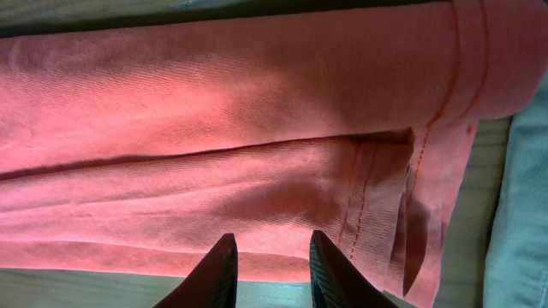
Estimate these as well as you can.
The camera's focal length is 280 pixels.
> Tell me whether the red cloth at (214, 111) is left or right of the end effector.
Pretty sure it's left.
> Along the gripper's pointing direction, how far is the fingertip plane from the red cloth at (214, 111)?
Approx. 26 mm.
